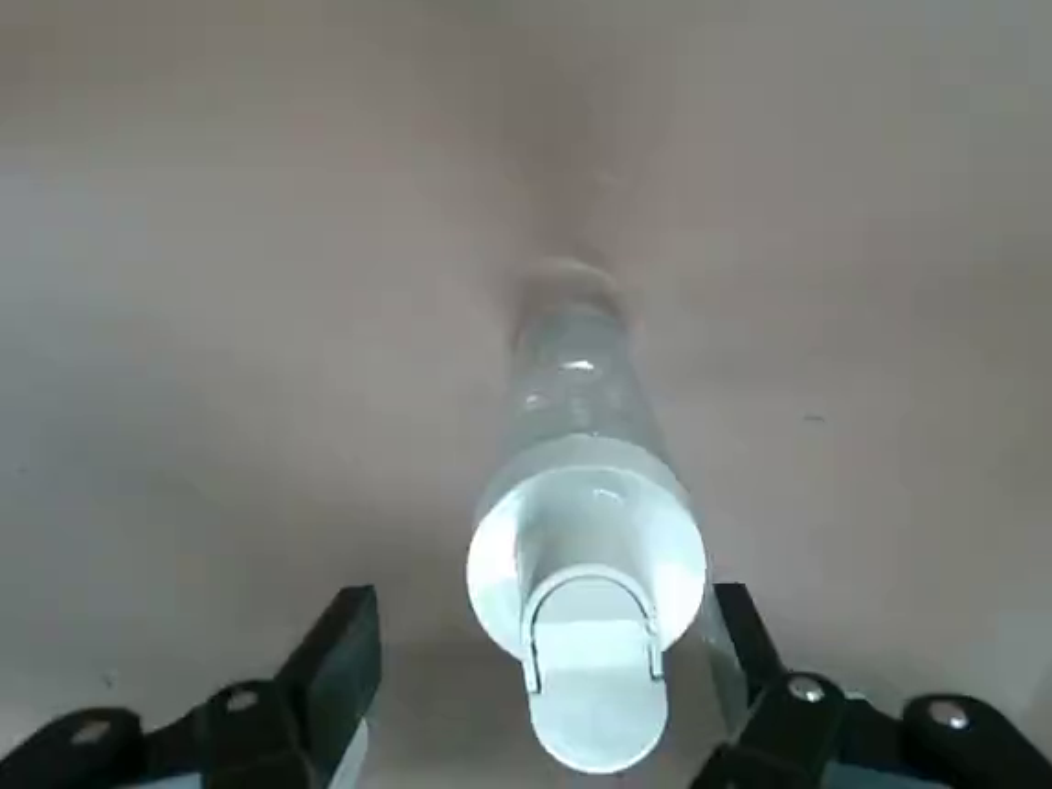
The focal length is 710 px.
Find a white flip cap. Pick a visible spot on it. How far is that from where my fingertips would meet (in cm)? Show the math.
Where the fingertips would meet: at (550, 600), depth ≈ 15.6 cm
White flip cap: at (593, 659), depth ≈ 14.6 cm
Ahead = object depth - fingertip depth = 14.6 - 15.6 = -1.0 cm
Right of the fingertips ≈ 0.9 cm
Down from the fingertips ≈ 0.9 cm
Distance = √(ahead² + right² + down²) = √((-1.0)² + 0.9² + 0.9²) = 1.6 cm
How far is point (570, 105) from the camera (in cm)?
35.9
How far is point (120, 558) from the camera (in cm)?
40.8
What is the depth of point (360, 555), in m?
0.41
